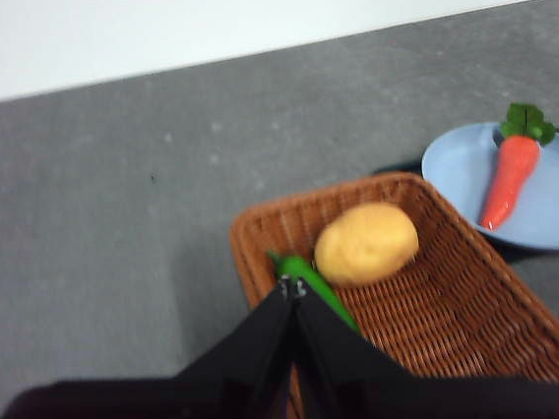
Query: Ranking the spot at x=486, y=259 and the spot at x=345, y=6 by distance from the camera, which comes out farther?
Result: Comparing how far the spot at x=486, y=259 and the spot at x=345, y=6 are from the camera, the farther is the spot at x=345, y=6.
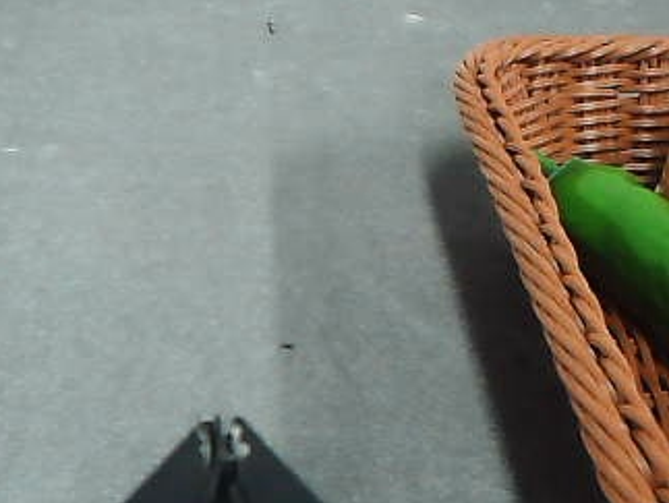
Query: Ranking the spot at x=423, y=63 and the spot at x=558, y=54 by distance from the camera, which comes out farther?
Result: Comparing how far the spot at x=423, y=63 and the spot at x=558, y=54 are from the camera, the farther is the spot at x=423, y=63.
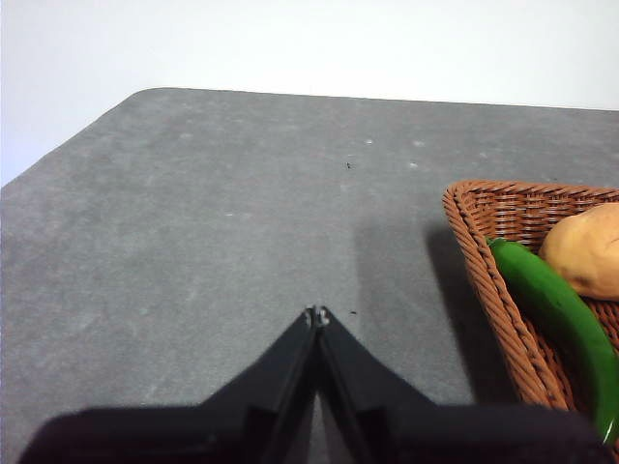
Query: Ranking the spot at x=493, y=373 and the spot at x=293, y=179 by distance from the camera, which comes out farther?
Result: Comparing how far the spot at x=493, y=373 and the spot at x=293, y=179 are from the camera, the farther is the spot at x=293, y=179.
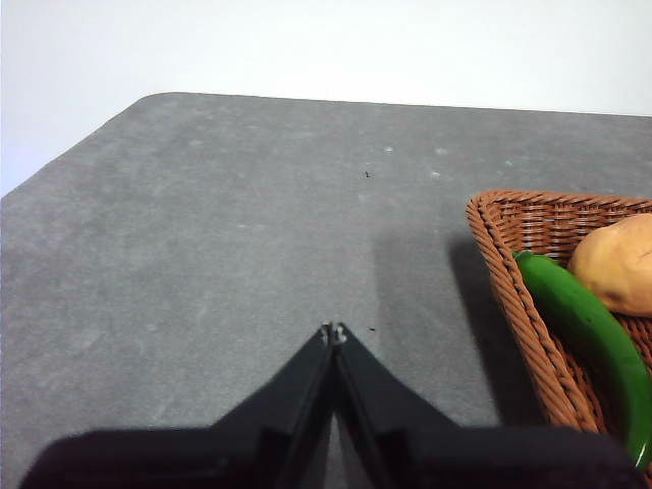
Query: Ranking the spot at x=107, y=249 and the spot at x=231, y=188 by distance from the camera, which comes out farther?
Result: Comparing how far the spot at x=107, y=249 and the spot at x=231, y=188 are from the camera, the farther is the spot at x=231, y=188.
